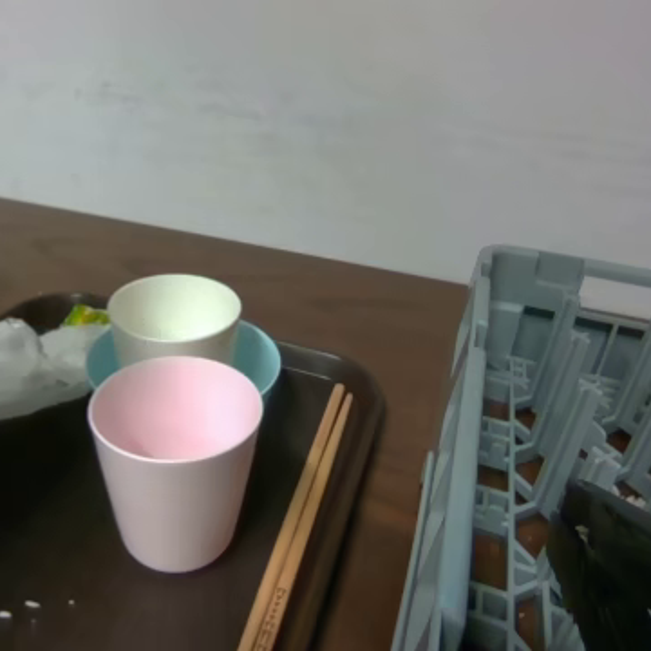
Q1. Please report the distance between the lens and the white cup at pixel (176, 310). Reply in plain English.
A1. Maybe 0.357 m.

Q2. Could you tell me how far to the left or right the black tray at pixel (18, 462) is from the fingers? Reply in plain English.
A2. Approximately 0.138 m to the left.

Q3. How far are the fingers' ends from the small light-blue bowl at pixel (255, 362)? Reply in plain English.
A3. Estimated at 0.279 m.

Q4. Relative to where the hand is now, is the white cup at pixel (176, 310) left or right? Reply in plain English.
A4. Left.

Q5. From the camera, how far is the black tray at pixel (18, 462)? Reply in plain English.
A5. Around 0.341 m.

